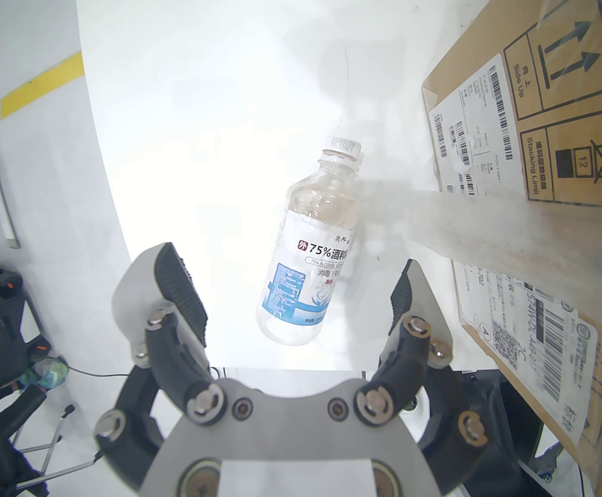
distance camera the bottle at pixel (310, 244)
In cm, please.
17.1 cm
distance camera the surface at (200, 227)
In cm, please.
25.2 cm
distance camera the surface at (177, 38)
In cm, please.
20.3 cm
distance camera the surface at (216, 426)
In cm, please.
5.2 cm
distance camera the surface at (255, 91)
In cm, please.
20.6 cm
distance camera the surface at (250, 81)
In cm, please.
20.4 cm
